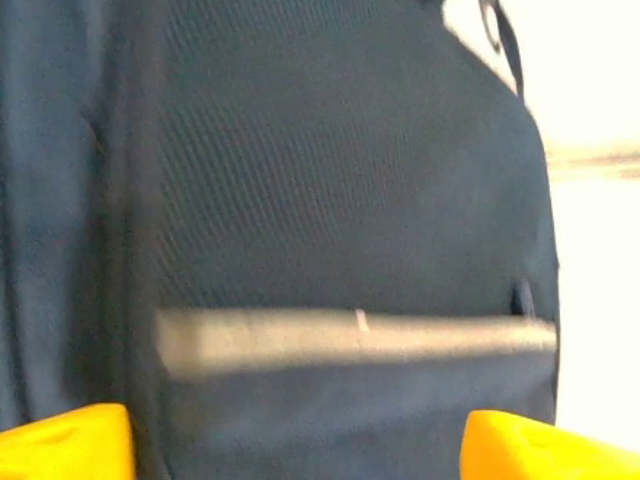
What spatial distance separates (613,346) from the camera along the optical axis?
0.674 meters

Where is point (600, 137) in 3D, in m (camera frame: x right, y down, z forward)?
(0.351, -0.128, 0.732)

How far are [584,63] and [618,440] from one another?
41.0 centimetres

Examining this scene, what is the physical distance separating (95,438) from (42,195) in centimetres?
4.9

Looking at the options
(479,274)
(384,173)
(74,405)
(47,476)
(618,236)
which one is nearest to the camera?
(47,476)

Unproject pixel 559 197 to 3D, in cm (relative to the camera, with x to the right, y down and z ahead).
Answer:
(32.5, -5.8, 79.0)

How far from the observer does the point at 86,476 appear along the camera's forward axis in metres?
0.073

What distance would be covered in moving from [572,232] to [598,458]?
74.8 centimetres

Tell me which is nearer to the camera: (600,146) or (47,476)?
(47,476)

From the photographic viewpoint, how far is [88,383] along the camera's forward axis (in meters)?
0.104

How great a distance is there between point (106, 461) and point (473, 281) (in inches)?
6.53

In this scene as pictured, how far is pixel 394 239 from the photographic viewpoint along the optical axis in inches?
6.92

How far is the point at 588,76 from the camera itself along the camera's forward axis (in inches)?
24.86

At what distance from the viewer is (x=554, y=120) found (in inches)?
28.43

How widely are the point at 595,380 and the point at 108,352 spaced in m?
0.684

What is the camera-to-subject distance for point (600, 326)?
0.691 meters

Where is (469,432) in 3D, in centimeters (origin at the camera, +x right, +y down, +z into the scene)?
(2.4, 3.1, 9.2)

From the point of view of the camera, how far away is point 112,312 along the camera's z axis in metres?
0.104

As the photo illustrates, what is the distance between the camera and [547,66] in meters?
0.632

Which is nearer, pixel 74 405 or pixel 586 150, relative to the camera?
pixel 74 405

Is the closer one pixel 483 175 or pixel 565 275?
pixel 483 175

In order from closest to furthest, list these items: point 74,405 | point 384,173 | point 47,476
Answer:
point 47,476 < point 74,405 < point 384,173
